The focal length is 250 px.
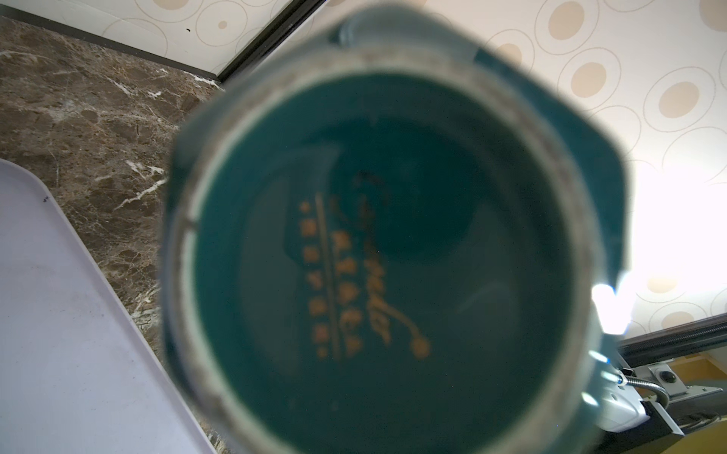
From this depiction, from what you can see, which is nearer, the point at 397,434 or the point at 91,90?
the point at 397,434

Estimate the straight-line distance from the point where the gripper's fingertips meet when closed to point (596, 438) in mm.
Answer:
420

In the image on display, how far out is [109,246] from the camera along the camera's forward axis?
0.894ft

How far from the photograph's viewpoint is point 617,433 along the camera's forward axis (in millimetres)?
308

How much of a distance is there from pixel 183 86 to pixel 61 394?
1.527 feet

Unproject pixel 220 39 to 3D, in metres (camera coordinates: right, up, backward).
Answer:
(-0.289, 0.366, -0.526)

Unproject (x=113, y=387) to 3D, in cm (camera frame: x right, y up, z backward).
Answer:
(-22.3, -13.4, -22.8)

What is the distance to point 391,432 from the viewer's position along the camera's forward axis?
6.1 centimetres

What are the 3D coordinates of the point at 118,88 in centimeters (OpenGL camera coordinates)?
(-34.1, 18.4, -35.8)

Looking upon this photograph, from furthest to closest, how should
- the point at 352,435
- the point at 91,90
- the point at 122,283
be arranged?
the point at 91,90 > the point at 122,283 > the point at 352,435

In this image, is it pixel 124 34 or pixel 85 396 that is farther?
pixel 124 34

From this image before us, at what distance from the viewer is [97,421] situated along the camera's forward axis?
212 millimetres

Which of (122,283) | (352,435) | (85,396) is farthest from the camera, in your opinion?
(122,283)

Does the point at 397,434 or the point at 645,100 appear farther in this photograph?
the point at 645,100

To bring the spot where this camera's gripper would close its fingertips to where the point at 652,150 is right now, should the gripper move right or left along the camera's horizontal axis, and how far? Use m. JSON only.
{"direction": "right", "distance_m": 0.581}

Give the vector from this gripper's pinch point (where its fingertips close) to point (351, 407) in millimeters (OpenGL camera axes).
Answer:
(-1, 6, 27)

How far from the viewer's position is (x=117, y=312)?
25.2 centimetres

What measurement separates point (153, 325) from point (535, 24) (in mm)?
762

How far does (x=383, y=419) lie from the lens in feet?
0.21

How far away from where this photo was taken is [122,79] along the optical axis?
0.37m

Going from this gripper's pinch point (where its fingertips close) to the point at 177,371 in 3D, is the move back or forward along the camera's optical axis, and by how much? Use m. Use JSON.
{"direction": "back", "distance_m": 0.025}

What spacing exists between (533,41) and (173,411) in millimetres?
778

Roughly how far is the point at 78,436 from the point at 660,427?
0.57 m

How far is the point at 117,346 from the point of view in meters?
0.24

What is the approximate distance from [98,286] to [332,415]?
11.94 inches

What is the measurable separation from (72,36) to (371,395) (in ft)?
1.79

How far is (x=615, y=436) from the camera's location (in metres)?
0.31
